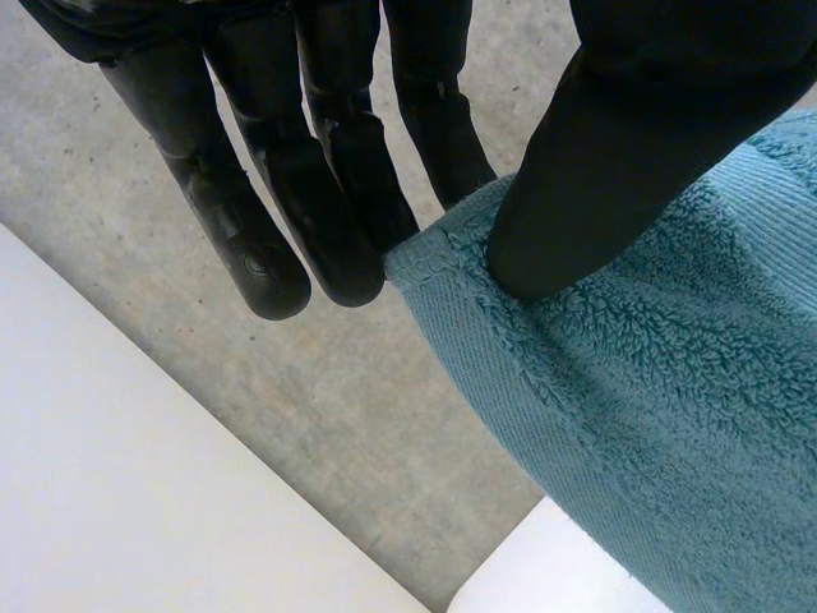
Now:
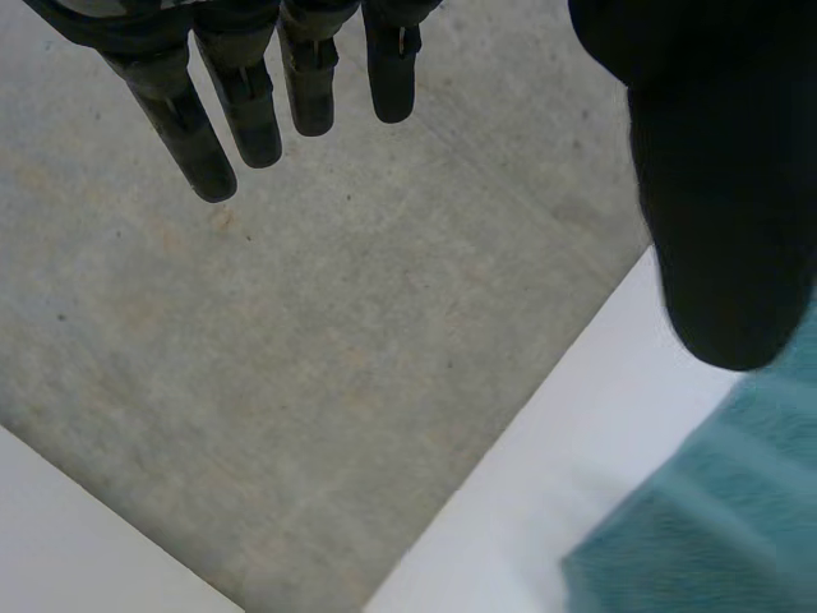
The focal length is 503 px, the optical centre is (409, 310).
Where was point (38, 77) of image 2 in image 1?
[241, 155]
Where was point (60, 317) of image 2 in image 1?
[251, 338]
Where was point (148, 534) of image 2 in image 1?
[310, 504]
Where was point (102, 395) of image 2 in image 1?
[280, 397]
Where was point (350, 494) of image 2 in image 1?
[463, 486]
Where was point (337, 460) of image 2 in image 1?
[455, 458]
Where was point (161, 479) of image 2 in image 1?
[321, 464]
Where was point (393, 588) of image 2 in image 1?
[497, 562]
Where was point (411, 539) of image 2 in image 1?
[511, 525]
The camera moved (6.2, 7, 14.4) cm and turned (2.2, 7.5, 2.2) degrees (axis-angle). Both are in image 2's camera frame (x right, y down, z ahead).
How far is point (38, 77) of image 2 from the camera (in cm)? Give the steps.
Same point in image 1: (241, 155)
Lens distortion: small
With the camera's turn undone = (241, 155) rotated by (-2.2, -7.5, -2.2) degrees = (161, 176)
Parallax in x = 161 - 38 = 123 px
Pixels from centre = 161 - 409 = -248 px
Depth = (focal length · move right - pixels from centre · move ahead) / parallax = (503 · 6.2 - (-248) · 14.4) / 123 = (3118.6 - (-3571.2)) / 123 = 6689.8 / 123 = 54.4 cm
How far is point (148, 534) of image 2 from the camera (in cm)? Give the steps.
Same point in image 1: (310, 504)
Lens distortion: small
With the camera's turn undone = (310, 504) rotated by (-2.2, -7.5, -2.2) degrees = (246, 539)
Parallax in x = 246 - 148 = 98 px
Pixels from centre = 246 - 409 = -163 px
Depth = (focal length · move right - pixels from centre · move ahead) / parallax = (503 · 6.2 - (-163) · 14.4) / 98 = (3118.6 - (-2347.2)) / 98 = 5465.8 / 98 = 55.8 cm
